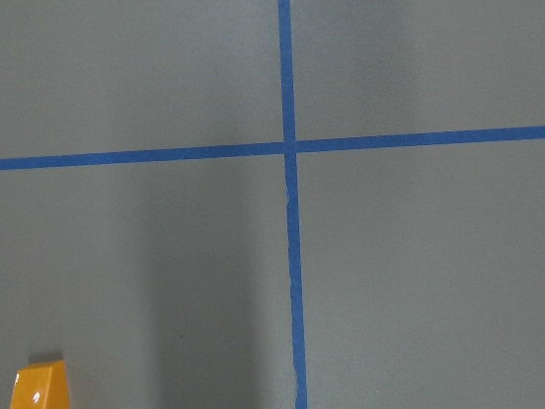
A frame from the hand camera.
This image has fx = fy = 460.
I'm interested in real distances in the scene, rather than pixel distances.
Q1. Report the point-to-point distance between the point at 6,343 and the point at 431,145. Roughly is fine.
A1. 398 millimetres

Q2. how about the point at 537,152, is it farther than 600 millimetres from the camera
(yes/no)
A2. no

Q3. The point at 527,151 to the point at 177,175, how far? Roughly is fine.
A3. 286 millimetres

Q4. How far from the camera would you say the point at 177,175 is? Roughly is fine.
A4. 387 millimetres

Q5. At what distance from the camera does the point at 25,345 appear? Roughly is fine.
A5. 391 millimetres

